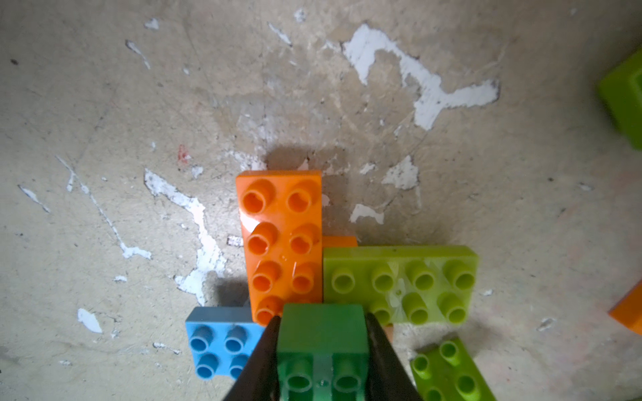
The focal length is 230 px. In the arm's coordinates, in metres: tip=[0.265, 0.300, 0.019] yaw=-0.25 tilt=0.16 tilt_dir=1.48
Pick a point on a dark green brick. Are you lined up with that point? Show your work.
Dark green brick: at (323, 347)
Where the gripper would land: (321, 328)
Gap right in the picture ≈ 0.001 m
Gap up in the picture ≈ 0.008 m (as if seen from straight overhead; perspective puts the point's pixel below the landing spot)
Picture right, in the arm's axes = (cos(yaw), sin(yaw)) = (cos(-0.25), sin(-0.25)) = (0.969, -0.247)
Picture up, in the arm's axes = (-sin(yaw), cos(yaw)) = (0.247, 0.969)
Move = gap right × picture right + gap up × picture up = 0.001 × (0.969, -0.247) + 0.008 × (0.247, 0.969) = (0.003, 0.008) m
Target = tip + move = (0.265, 0.300) + (0.003, 0.008) = (0.268, 0.308) m
Distance to move = √(0.003² + 0.008²) = 0.009 m
Lined up (within 0.02 m)? 0.009 < 0.02, so yes
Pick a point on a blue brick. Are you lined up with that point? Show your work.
Blue brick: at (219, 343)
Where the gripper would land: (321, 328)
Gap right in the picture ≈ -0.047 m
Gap up in the picture ≈ -0.016 m
Picture right, in the arm's axes = (cos(yaw), sin(yaw)) = (cos(-0.25), sin(-0.25)) = (0.969, -0.247)
Picture up, in the arm's axes = (-sin(yaw), cos(yaw)) = (0.247, 0.969)
Move = gap right × picture right + gap up × picture up = -0.047 × (0.969, -0.247) + (-0.016) × (0.247, 0.969) = (-0.049, -0.004) m
Target = tip + move = (0.265, 0.300) + (-0.049, -0.004) = (0.216, 0.296) m
Distance to move = √((-0.049)² + (-0.004)²) = 0.049 m
Lined up (within 0.02 m)? 0.049 ≥ 0.02, so no
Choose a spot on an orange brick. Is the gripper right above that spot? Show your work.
Orange brick: at (283, 243)
Where the gripper would land: (321, 328)
Gap right in the picture ≈ -0.015 m
Gap up in the picture ≈ 0.034 m
Picture right, in the arm's axes = (cos(yaw), sin(yaw)) = (cos(-0.25), sin(-0.25)) = (0.969, -0.247)
Picture up, in the arm's axes = (-sin(yaw), cos(yaw)) = (0.247, 0.969)
Move = gap right × picture right + gap up × picture up = -0.015 × (0.969, -0.247) + 0.034 × (0.247, 0.969) = (-0.006, 0.037) m
Target = tip + move = (0.265, 0.300) + (-0.006, 0.037) = (0.259, 0.337) m
Distance to move = √((-0.006)² + 0.037²) = 0.037 m
Lined up (within 0.02 m)? 0.037 ≥ 0.02, so no
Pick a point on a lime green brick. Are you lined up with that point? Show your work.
Lime green brick: at (400, 281)
Where the gripper would land: (321, 328)
Gap right in the picture ≈ 0.032 m
Gap up in the picture ≈ 0.019 m
Picture right, in the arm's axes = (cos(yaw), sin(yaw)) = (cos(-0.25), sin(-0.25)) = (0.969, -0.247)
Picture up, in the arm's axes = (-sin(yaw), cos(yaw)) = (0.247, 0.969)
Move = gap right × picture right + gap up × picture up = 0.032 × (0.969, -0.247) + 0.019 × (0.247, 0.969) = (0.036, 0.011) m
Target = tip + move = (0.265, 0.300) + (0.036, 0.011) = (0.301, 0.311) m
Distance to move = √(0.036² + 0.011²) = 0.038 m
Lined up (within 0.02 m)? 0.038 ≥ 0.02, so no
